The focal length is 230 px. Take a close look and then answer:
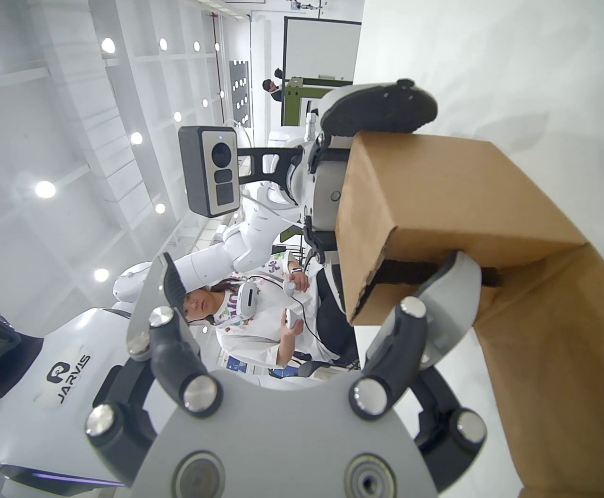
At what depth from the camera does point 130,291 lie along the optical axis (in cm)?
49.5

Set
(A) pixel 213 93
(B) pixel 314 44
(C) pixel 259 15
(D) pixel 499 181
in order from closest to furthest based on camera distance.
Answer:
(D) pixel 499 181
(B) pixel 314 44
(C) pixel 259 15
(A) pixel 213 93

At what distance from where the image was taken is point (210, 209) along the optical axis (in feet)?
0.55

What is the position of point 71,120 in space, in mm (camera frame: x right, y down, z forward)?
(-3665, -1813, 3349)

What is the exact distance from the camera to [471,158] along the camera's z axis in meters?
0.11

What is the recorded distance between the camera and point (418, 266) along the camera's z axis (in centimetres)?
10.2

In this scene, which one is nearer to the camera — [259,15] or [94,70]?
[94,70]

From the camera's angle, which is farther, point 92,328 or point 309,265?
point 309,265

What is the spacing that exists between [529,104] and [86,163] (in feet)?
17.58

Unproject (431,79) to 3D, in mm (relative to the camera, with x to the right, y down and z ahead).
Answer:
(113, -130, 184)

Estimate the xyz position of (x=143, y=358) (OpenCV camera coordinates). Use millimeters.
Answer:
(-51, 42, 71)

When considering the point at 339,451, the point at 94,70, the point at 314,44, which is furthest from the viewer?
the point at 94,70

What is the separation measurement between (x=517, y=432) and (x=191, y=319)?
1028 mm

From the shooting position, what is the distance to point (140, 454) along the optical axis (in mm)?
51

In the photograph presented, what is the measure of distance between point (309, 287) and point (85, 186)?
15.594 feet

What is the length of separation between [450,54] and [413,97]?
0.361 ft

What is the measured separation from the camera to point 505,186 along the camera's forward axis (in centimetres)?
9.4

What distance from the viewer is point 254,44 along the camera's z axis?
548.6 cm

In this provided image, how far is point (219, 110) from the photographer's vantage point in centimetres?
651.7

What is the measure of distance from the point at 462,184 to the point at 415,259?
38 millimetres

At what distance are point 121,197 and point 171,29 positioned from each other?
3724 mm

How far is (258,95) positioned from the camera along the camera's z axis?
235.83 inches

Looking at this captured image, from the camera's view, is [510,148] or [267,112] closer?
[510,148]
